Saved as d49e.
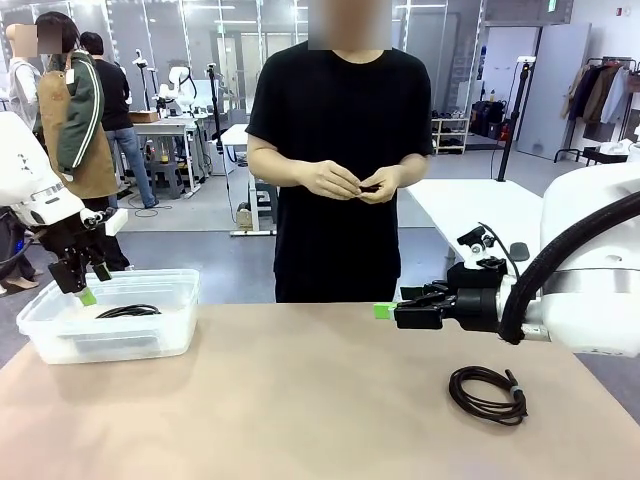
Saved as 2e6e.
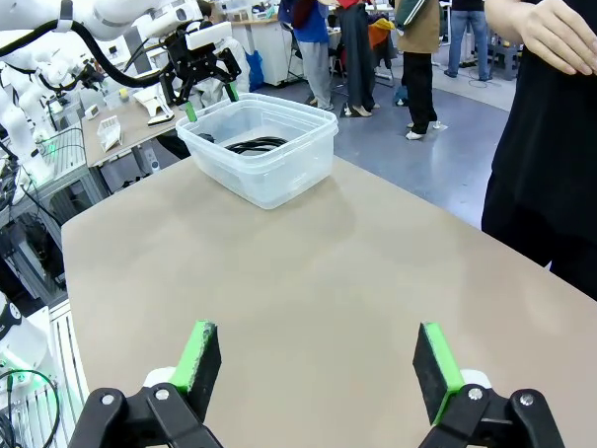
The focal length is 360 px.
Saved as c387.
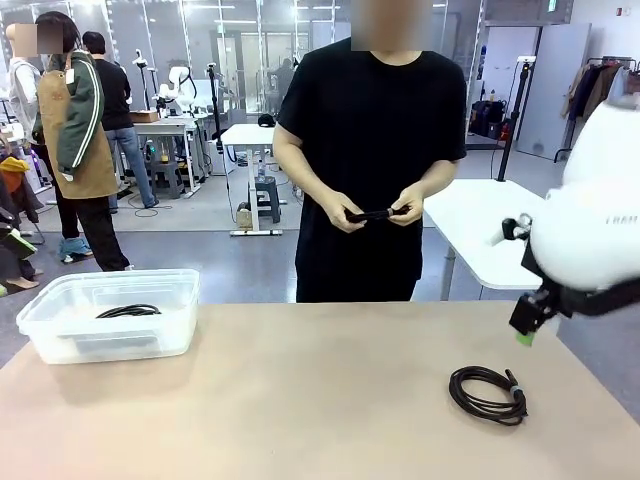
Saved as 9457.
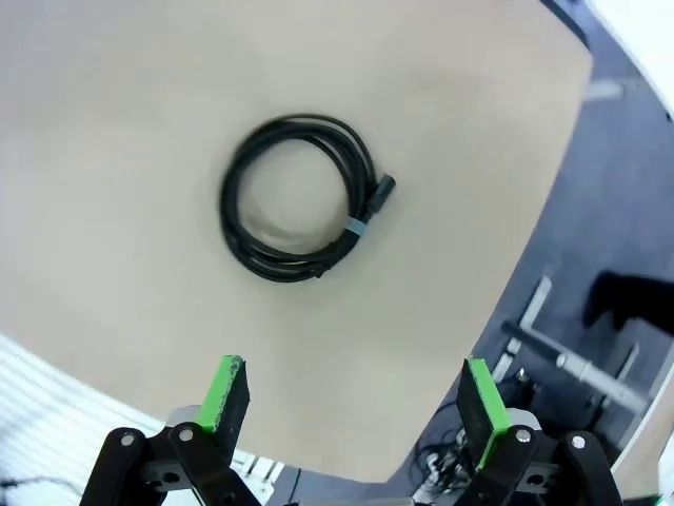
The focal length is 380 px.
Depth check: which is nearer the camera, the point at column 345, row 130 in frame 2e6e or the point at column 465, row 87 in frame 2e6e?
point at column 345, row 130 in frame 2e6e
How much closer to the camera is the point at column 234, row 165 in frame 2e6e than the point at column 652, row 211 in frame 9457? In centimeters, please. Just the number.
101.9
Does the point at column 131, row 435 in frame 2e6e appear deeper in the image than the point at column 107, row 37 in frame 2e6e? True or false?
False.
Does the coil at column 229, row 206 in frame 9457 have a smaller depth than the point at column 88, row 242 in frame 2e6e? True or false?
True.
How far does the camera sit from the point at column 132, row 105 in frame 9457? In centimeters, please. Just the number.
27.2
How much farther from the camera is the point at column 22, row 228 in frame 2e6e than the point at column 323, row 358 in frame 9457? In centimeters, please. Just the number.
133.6
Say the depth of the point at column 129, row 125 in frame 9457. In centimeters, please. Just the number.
27.4
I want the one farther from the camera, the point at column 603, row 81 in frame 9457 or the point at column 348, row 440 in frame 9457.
point at column 603, row 81 in frame 9457
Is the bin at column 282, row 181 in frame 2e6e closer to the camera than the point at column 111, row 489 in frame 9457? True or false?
False.
